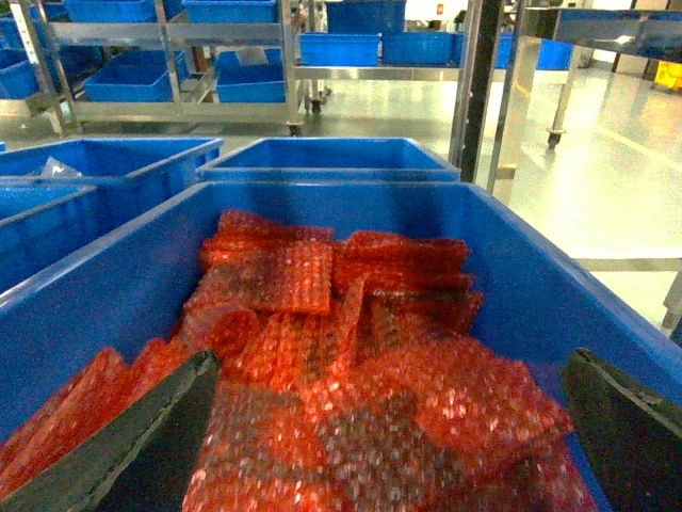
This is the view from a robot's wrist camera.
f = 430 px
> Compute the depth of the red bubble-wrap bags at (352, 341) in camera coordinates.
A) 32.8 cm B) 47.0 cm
A) 32.8 cm
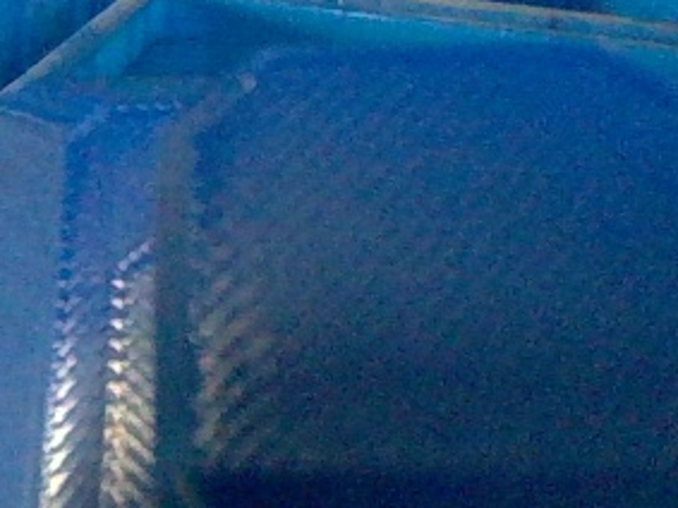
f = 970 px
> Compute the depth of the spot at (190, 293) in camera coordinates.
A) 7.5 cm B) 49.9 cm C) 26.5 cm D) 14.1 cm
A) 7.5 cm
